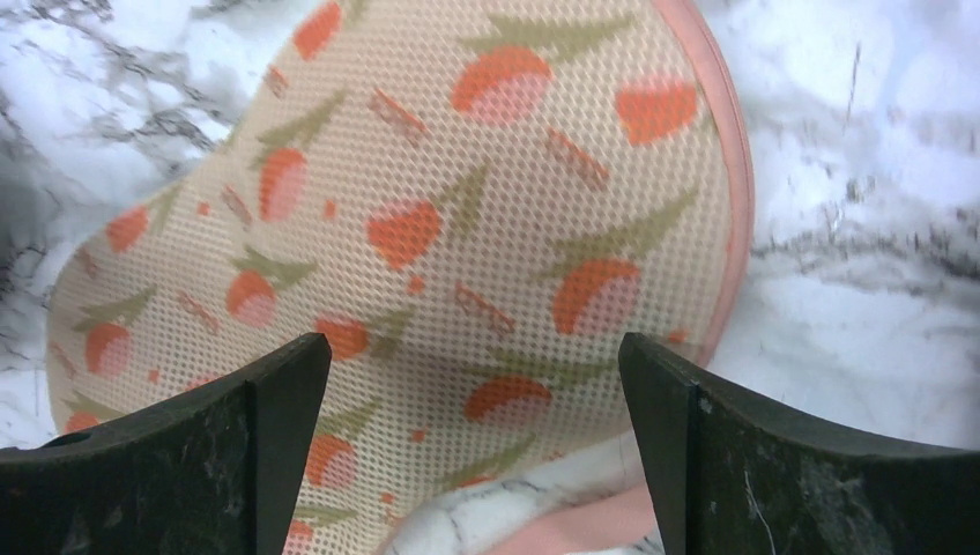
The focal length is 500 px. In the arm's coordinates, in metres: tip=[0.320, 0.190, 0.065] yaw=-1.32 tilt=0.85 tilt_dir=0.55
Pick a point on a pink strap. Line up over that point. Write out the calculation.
Pink strap: pixel (579, 526)
Going straight down, the gripper lands at: (475, 340)
Gap right in the image ~ 0.026 m
Gap up in the image ~ -0.083 m
Image right, in the arm's axes = (cos(yaw), sin(yaw)) = (cos(-1.32), sin(-1.32)) = (0.248, -0.969)
Image up, in the arm's axes = (-sin(yaw), cos(yaw)) = (0.969, 0.248)
Move = gap right * image right + gap up * image up = 0.026 * (0.248, -0.969) + (-0.083) * (0.969, 0.248) = (-0.074, -0.046) m
New position = tip + move = (0.320, 0.190) + (-0.074, -0.046) = (0.246, 0.144) m
Length of the move = sqrt((-0.074)**2 + (-0.046)**2) = 0.087 m
Lined up before the move (within 0.02 m)? 0.087 >= 0.02, so no
